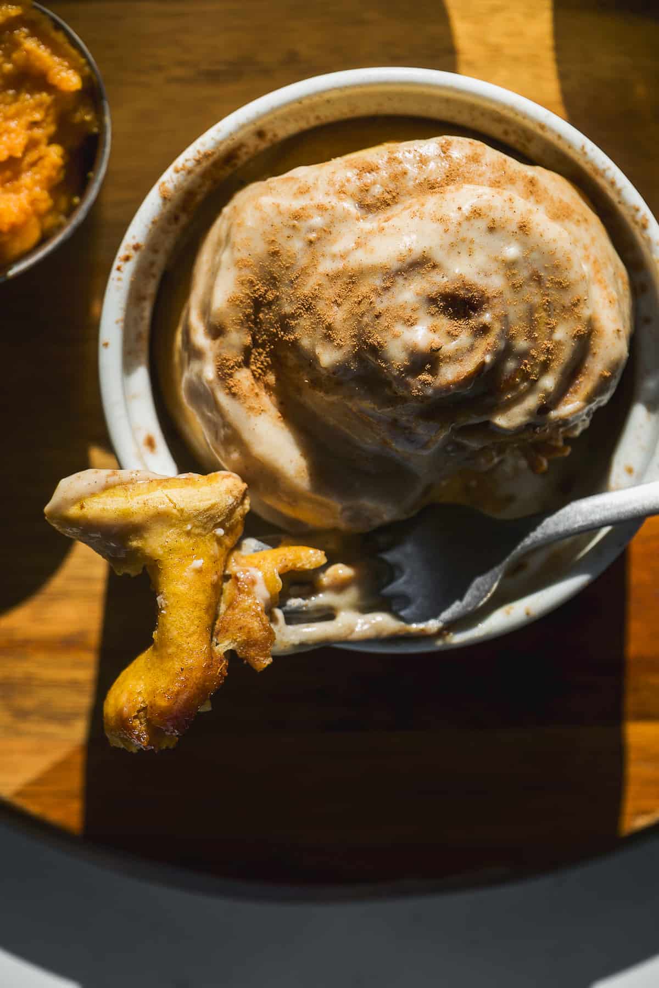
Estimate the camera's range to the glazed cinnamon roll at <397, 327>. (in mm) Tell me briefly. The depth of the glazed cinnamon roll at <397, 327> is 265 millimetres.
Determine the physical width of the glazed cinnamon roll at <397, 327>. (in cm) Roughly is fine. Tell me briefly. The breadth of the glazed cinnamon roll at <397, 327> is about 9 centimetres.
